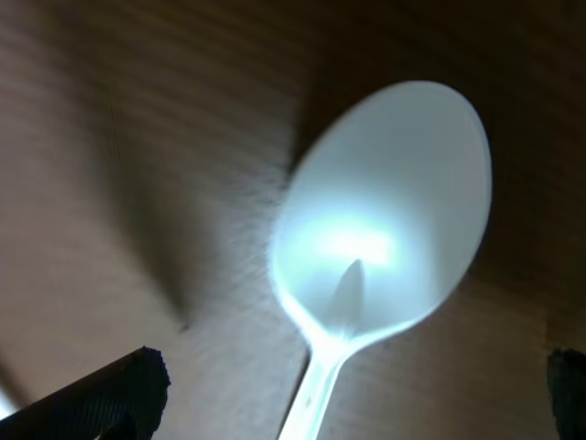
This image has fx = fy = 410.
**Question:** i need to know: does the white spoon seen at [381, 221] go farther from the camera or closer to the camera when it's moved to the white plastic utensil handle seen at [306, 414]?
A) closer
B) farther
**Answer:** B

**Question:** Is the white plastic utensil handle seen at [306, 414] to the right of the tool center point of the end effector?
A) No
B) Yes
**Answer:** A

**Question:** Based on this camera view, which vertical direction (up or down) moves the gripper toward the white plastic utensil handle seen at [306, 414]?
A) up
B) down
**Answer:** B

**Question:** Camera stays still; the white spoon seen at [381, 221] moves. Right or left to be horizontally centred?
A) right
B) left
**Answer:** B

